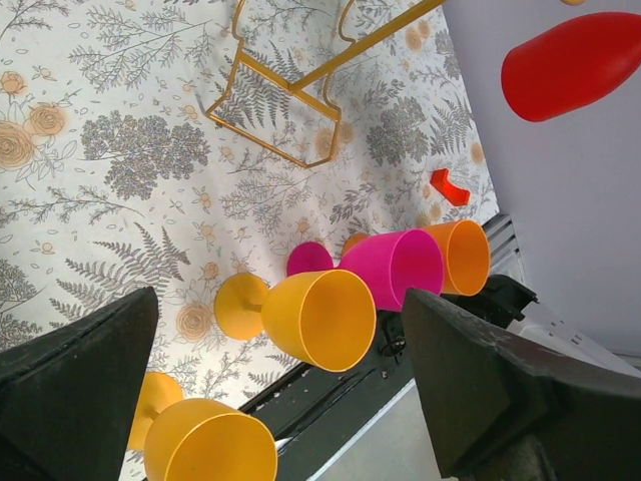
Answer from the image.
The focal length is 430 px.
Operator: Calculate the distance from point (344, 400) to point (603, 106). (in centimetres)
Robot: 60.0 cm
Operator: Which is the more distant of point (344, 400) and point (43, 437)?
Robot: point (344, 400)
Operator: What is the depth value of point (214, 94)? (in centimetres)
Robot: 48.2 cm
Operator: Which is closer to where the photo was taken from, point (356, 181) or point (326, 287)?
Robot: point (326, 287)
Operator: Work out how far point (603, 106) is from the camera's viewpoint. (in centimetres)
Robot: 70.1 cm
